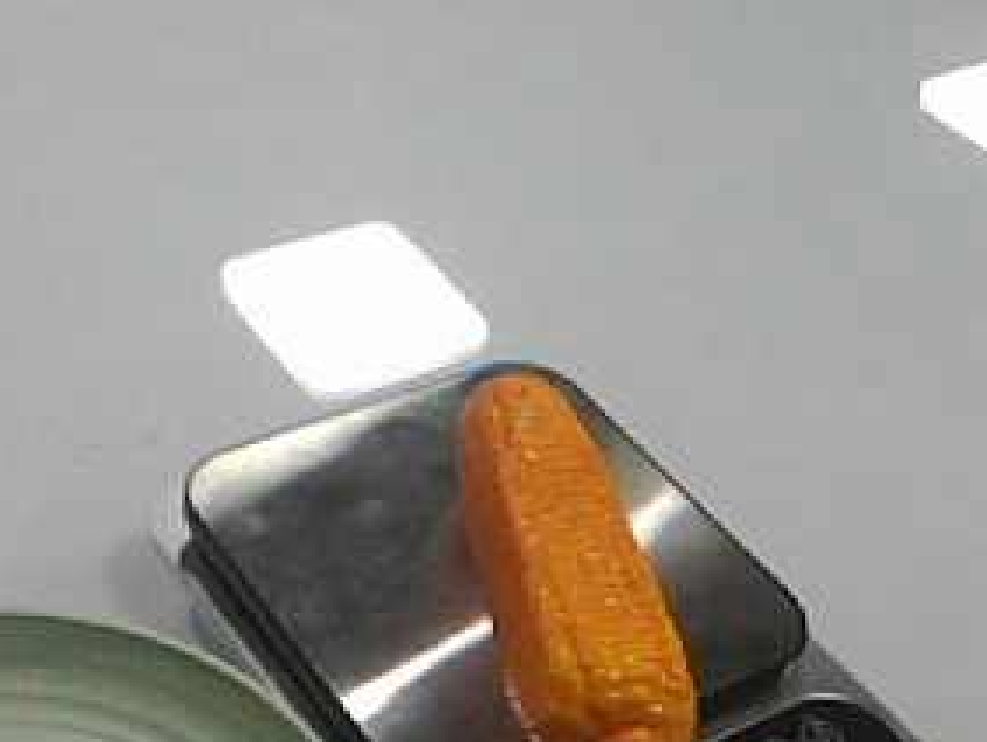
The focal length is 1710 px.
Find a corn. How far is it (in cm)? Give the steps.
Pixel: (586, 628)
Endpoints: (492, 603), (641, 553)
Span in the image = sqrt((641 - 492)^2 + (603 - 553)^2) = 157 px
Actual span ≈ 3.9 cm
Depth = focal length * actual span / span in the image = 1710 * 3.9 / 157 = 42.5 cm
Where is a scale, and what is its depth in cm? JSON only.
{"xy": [320, 551], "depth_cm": 46.6}
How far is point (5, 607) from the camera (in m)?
0.450
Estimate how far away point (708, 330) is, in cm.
63.0
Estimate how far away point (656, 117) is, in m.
0.741
